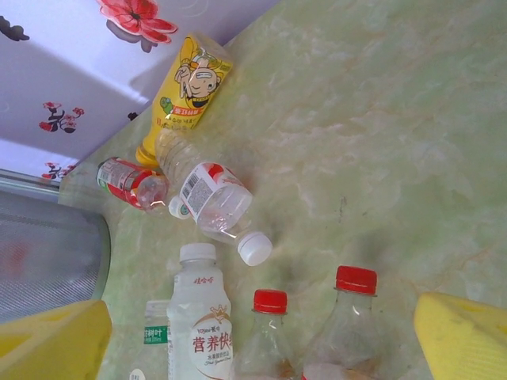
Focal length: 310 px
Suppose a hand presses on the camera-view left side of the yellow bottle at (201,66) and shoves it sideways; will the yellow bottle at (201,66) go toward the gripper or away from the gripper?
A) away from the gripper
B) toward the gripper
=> B
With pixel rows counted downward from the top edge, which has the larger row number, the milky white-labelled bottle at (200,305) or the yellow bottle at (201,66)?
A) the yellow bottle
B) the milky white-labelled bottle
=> B
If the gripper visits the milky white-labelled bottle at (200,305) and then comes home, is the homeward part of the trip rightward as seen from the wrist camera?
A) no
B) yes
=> B
